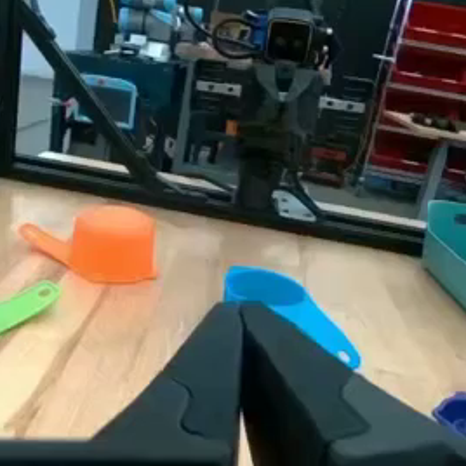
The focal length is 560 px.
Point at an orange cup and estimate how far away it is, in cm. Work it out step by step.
Position in the image: (105, 252)
Edges: (87, 209), (87, 279)
Apparent span = 279 - 209 = 70 px
Real span ≈ 6.7 cm
Depth = focal length * real span / apparent span = 560 * 6.7 / 70 = 53.6 cm
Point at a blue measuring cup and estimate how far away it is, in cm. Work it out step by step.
Position in the image: (252, 284)
Edges: (228, 273), (345, 336)
Apparent span = sqrt((345 - 228)^2 + (336 - 273)^2) = 133 px
Real span ≈ 10.6 cm
Depth = focal length * real span / apparent span = 560 * 10.6 / 133 = 44.6 cm
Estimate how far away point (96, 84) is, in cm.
258.3
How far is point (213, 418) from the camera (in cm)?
6.2
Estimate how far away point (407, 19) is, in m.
3.792
